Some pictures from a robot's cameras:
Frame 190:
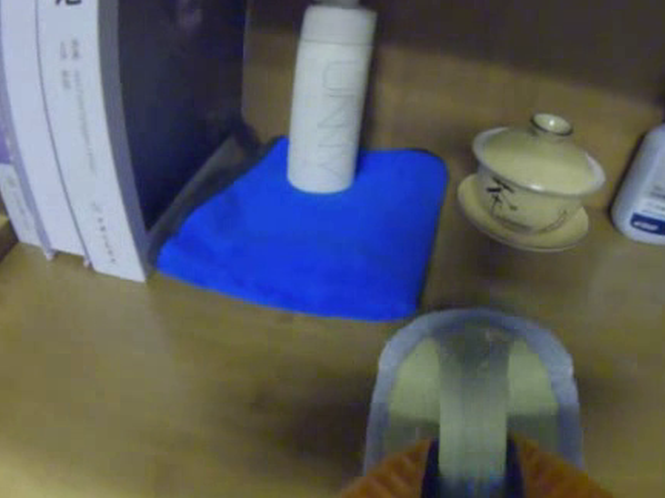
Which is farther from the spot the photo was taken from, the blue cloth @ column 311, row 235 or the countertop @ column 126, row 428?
The blue cloth
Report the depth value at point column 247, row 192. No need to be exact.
28 cm
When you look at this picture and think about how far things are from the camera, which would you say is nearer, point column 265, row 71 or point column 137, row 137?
Point column 137, row 137
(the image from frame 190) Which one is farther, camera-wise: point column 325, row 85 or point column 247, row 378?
Point column 325, row 85
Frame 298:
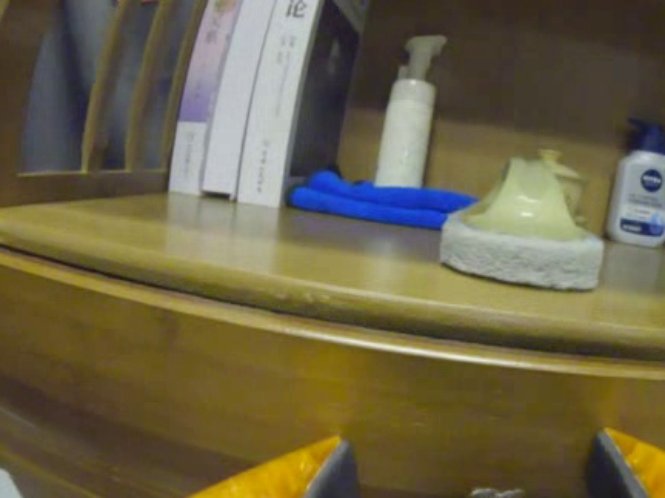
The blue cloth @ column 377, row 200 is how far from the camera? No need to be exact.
36 cm
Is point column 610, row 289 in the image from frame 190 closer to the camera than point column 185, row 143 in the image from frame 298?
Yes
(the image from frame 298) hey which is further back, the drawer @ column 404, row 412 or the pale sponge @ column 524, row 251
The pale sponge
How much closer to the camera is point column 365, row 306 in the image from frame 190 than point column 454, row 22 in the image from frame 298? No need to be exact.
22 cm
